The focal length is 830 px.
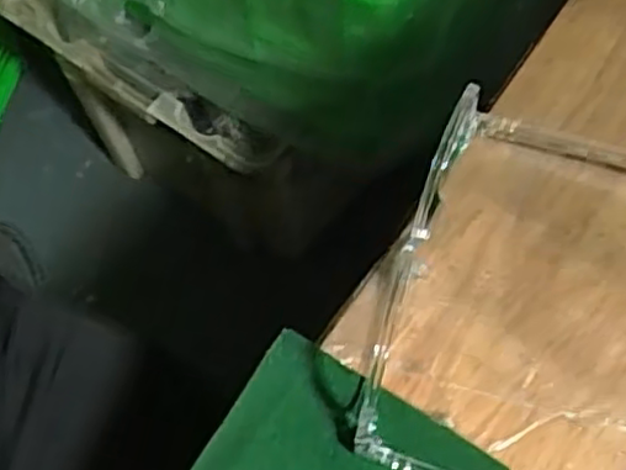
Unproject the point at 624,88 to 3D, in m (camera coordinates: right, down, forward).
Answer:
(0.138, -0.065, 0.364)

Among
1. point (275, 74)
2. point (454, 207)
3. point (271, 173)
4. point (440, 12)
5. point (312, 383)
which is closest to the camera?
point (312, 383)

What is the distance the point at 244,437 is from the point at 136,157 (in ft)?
2.780

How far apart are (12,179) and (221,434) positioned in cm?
99.9

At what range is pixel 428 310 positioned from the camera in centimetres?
31.9

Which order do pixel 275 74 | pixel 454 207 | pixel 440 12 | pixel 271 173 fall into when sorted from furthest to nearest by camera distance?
1. pixel 271 173
2. pixel 275 74
3. pixel 440 12
4. pixel 454 207

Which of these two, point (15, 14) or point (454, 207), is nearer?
point (454, 207)

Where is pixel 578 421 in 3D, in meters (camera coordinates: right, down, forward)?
(0.097, 0.068, 0.296)

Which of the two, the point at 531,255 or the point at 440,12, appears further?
the point at 440,12

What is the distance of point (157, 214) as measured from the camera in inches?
45.61

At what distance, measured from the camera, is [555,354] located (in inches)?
12.07

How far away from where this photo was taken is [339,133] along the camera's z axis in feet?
2.636

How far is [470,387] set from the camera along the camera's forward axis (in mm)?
303

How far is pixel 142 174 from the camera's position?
3.700ft

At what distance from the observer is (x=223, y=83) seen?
32.83 inches

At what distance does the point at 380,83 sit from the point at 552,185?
1.375 feet

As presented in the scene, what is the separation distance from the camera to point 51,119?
117.6 cm

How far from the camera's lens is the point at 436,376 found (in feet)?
1.002

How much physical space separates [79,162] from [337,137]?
497 millimetres

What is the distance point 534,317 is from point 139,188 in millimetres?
891

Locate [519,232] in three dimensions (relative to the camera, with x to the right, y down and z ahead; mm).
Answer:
(84, -1, 335)

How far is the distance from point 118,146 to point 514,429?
34.97 inches

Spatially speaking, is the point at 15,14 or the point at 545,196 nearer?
the point at 545,196
